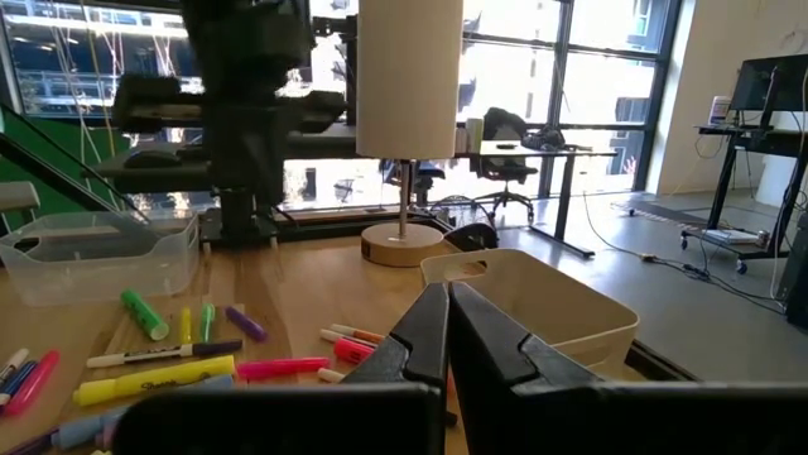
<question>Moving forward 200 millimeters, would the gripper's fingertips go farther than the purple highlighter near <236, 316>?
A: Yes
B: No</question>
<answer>B</answer>
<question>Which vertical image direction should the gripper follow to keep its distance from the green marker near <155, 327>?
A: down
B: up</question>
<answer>B</answer>
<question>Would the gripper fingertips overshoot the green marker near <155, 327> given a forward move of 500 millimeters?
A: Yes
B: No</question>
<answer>A</answer>
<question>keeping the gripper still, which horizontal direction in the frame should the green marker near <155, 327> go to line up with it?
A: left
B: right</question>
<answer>B</answer>
